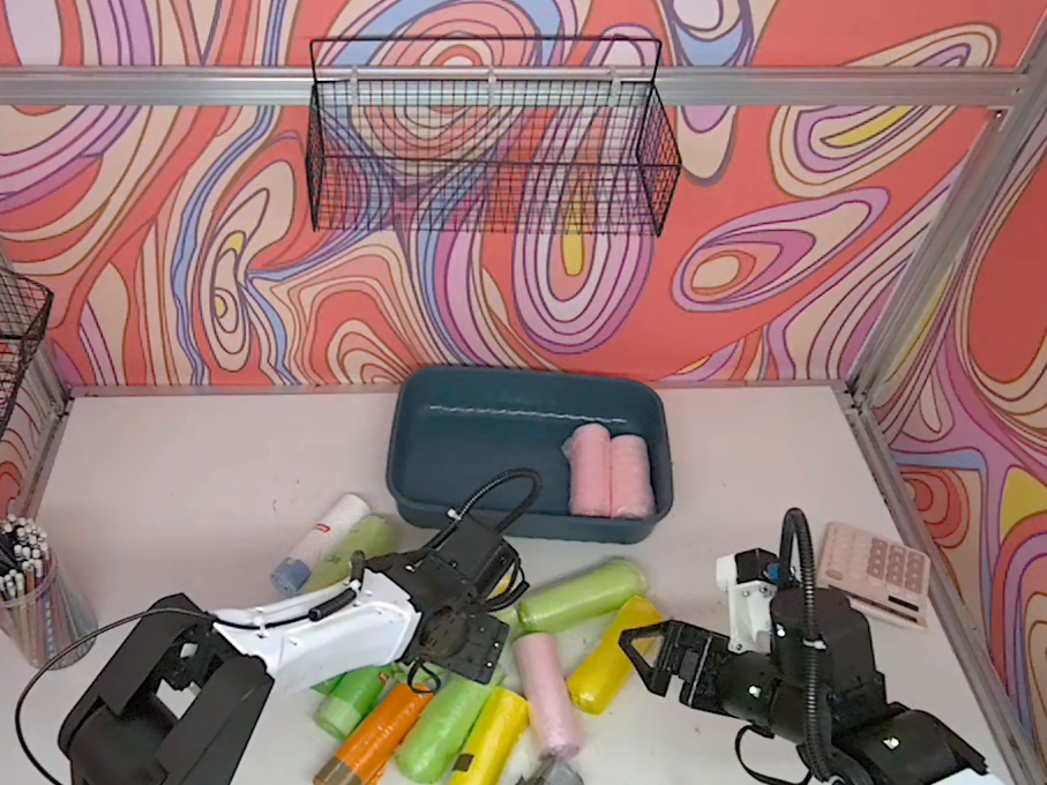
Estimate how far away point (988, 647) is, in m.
1.01
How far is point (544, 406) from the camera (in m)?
1.18
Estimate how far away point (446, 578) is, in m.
0.74
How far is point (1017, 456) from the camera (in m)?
0.95
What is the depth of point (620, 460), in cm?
109.6
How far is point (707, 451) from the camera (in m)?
1.18
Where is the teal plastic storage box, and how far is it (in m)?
(443, 420), 1.182 m
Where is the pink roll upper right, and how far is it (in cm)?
(588, 450), 109.6 cm
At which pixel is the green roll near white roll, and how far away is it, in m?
(368, 535), 1.000 m
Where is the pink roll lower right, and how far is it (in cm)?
(630, 490), 106.6 cm
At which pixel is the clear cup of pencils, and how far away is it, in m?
(9, 560), 0.871 m
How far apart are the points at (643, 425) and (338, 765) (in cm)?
59.3
